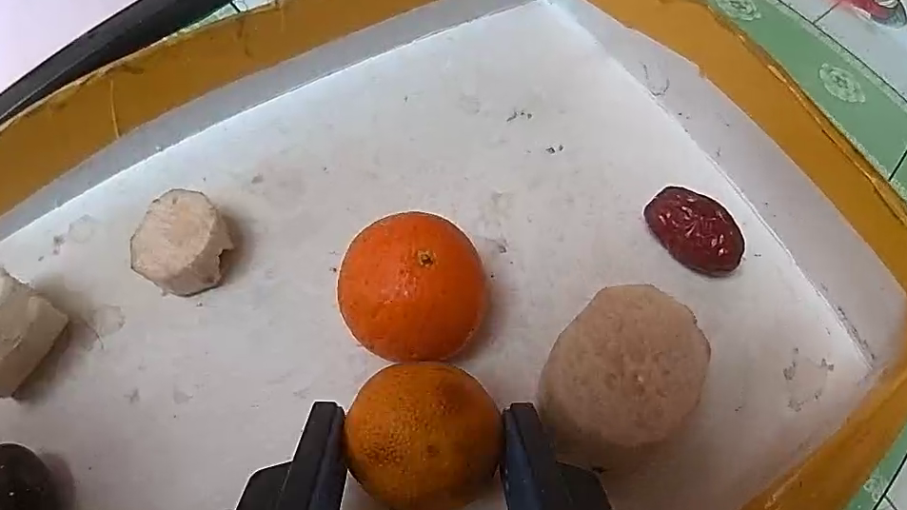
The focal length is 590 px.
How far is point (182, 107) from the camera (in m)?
0.17
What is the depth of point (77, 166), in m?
0.17
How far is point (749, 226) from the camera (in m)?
0.15
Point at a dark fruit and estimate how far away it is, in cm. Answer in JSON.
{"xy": [14, 494], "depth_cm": 11.3}
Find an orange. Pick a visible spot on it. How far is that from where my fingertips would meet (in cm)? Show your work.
Where the fingertips would meet: at (419, 428), depth ≈ 12.9 cm
Orange: at (421, 424), depth ≈ 10.4 cm
Ahead = object depth - fingertip depth = 10.4 - 12.9 = -2.5 cm
Right of the fingertips ≈ 0.0 cm
Down from the fingertips ≈ -0.8 cm
Distance = sqrt(ahead^2 + right^2 + down^2) = sqrt((-2.5)^2 + 0.0^2 + (-0.8)^2) = 2.6 cm
